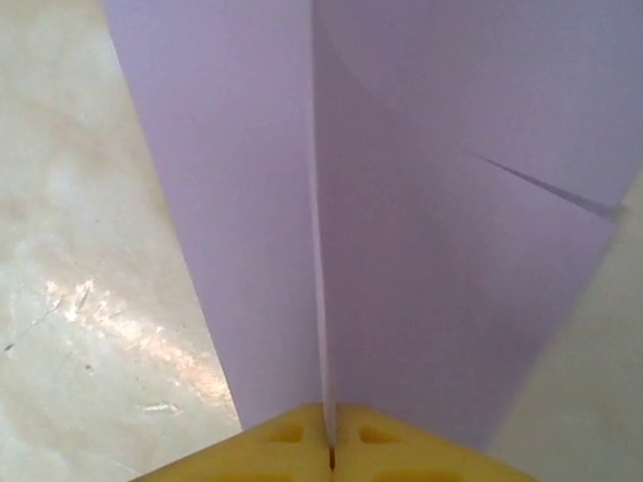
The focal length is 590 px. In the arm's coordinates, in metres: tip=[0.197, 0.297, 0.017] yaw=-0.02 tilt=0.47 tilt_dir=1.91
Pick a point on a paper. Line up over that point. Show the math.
Paper: at (475, 72)
Spot straight below the gripper: (338, 416)
Error right in the image ~ 0.024 m
Error up in the image ~ 0.058 m
Image right, in the arm's axes = (cos(yaw), sin(yaw)) = (cos(-0.02), sin(-0.02)) = (1.000, -0.020)
Image up, in the arm's axes = (-sin(yaw), cos(yaw)) = (0.020, 1.000)
Move = error right * image right + error up * image up = 0.024 * (1.000, -0.020) + 0.058 * (0.020, 1.000) = (0.025, 0.058) m
New position = tip + move = (0.197, 0.297) + (0.025, 0.058) = (0.222, 0.355) m
Distance to move = sqrt(0.025**2 + 0.058**2) = 0.063 m
Already lined up (within 0.02 m)? 0.063 >= 0.02, so no
